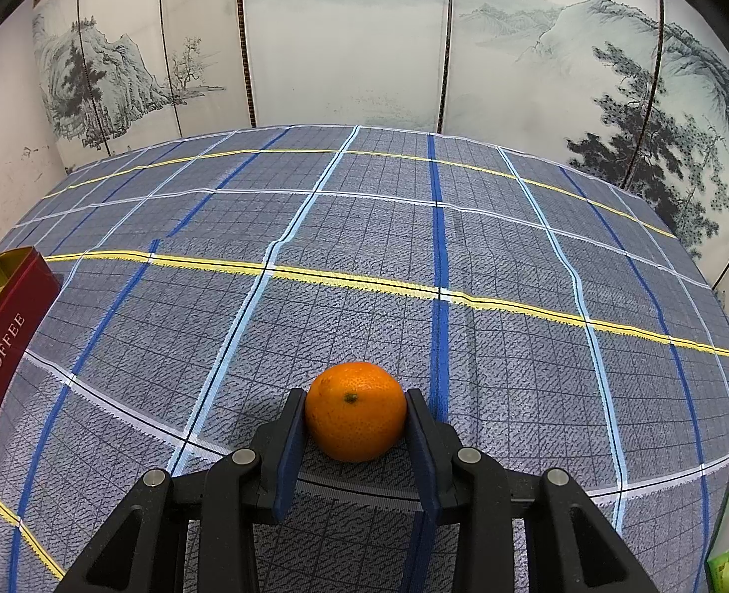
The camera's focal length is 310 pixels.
> Range to the spot at (x=358, y=227) in centimetres?
About 21.6 cm.
> what depth is the spot at (x=221, y=104) at
In centimetres, please.
It's 72.7 cm away.
> Tell me the distance from the viewpoint to the spot at (x=178, y=509). In centimetres, please.
I'd say 5.5 cm.
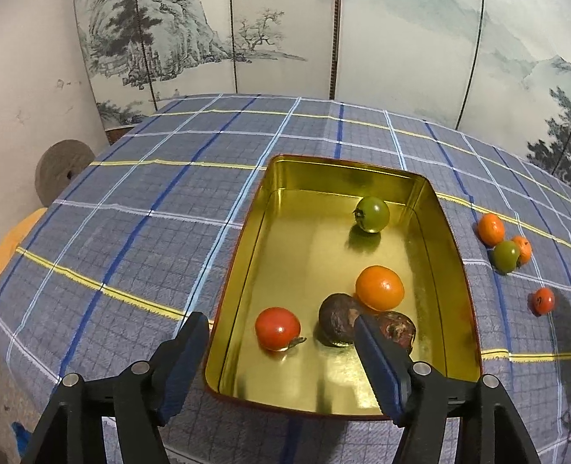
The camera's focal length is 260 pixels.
> Range to the spot at (x=353, y=455) in centimetres?
About 12.0 cm.
> what depth is the spot at (x=165, y=389) at
In centimetres, please.
It's 6.1 cm away.
> Tell me the distance from the viewpoint to the spot at (x=455, y=434). In centimetres, please.
I'd say 11.7 cm.
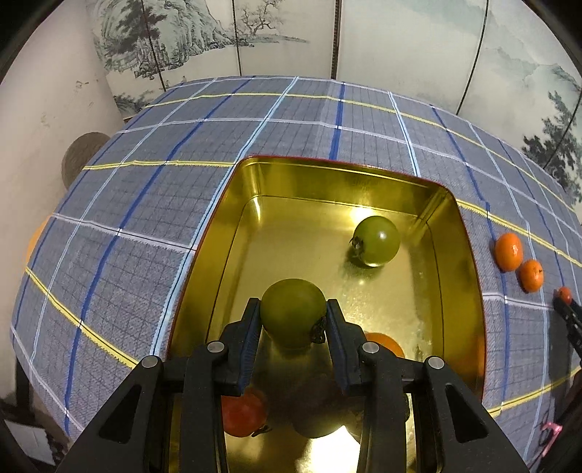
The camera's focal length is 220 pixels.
> Range to the spot at (x=421, y=274) in centimetres?
About 16.3 cm.
> what depth is the spot at (x=157, y=333) at
In centimetres, please.
It's 14.1 cm away.
> Tell me the distance from the viewpoint to the spot at (x=413, y=161). In centimetres, please.
I'd say 23.9 cm.
